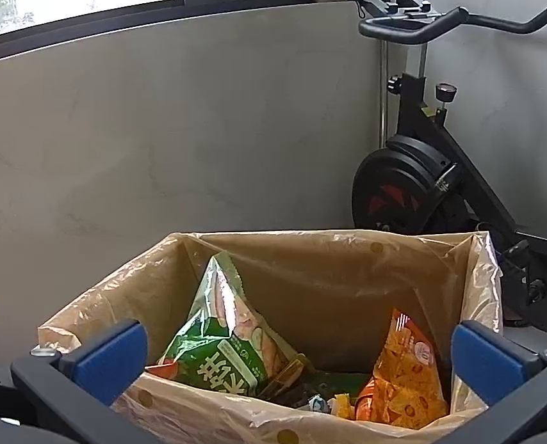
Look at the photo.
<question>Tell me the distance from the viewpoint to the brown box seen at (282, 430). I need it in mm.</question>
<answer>222 mm</answer>
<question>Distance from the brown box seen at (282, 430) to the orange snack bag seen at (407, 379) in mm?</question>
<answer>126 mm</answer>
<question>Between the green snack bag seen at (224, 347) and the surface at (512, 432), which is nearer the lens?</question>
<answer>the surface at (512, 432)</answer>
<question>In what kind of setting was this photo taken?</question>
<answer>Indoors, beside a plain grey wall</answer>
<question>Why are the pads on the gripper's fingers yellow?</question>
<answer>They are blue, not yellow.</answer>
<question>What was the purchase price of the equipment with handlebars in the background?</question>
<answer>The photo does not show what it cost.</answer>
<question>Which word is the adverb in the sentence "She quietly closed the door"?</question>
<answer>Quietly</answer>
